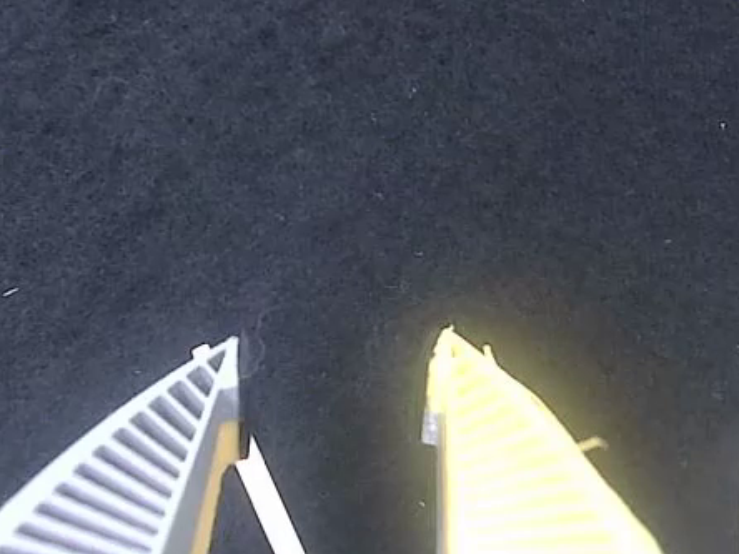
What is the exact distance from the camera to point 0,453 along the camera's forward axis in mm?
151

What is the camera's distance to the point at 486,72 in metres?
0.20

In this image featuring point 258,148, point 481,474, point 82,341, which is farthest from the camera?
point 258,148

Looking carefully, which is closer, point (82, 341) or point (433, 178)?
point (82, 341)

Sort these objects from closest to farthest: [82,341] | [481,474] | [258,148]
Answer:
[481,474]
[82,341]
[258,148]

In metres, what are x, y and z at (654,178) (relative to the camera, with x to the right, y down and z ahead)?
(0.074, -0.026, 0.203)

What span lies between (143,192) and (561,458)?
11.3cm

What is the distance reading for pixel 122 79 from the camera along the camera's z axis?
0.18 meters

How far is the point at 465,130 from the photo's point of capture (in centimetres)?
19.4

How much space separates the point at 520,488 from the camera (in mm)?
97

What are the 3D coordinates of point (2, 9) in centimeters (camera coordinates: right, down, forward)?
(-8.8, -6.4, 17.6)

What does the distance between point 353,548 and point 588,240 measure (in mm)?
94

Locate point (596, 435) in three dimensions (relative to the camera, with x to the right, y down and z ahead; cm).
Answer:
(5.2, 3.6, 18.0)

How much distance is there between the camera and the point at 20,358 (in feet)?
0.51

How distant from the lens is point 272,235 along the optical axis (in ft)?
0.57

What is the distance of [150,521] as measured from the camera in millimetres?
88

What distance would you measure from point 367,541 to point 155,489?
0.08 m

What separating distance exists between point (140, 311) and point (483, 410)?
3.35 inches

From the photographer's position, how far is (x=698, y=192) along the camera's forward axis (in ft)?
0.67

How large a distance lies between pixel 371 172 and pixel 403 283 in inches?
1.14

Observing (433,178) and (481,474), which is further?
(433,178)

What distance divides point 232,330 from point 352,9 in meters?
0.09
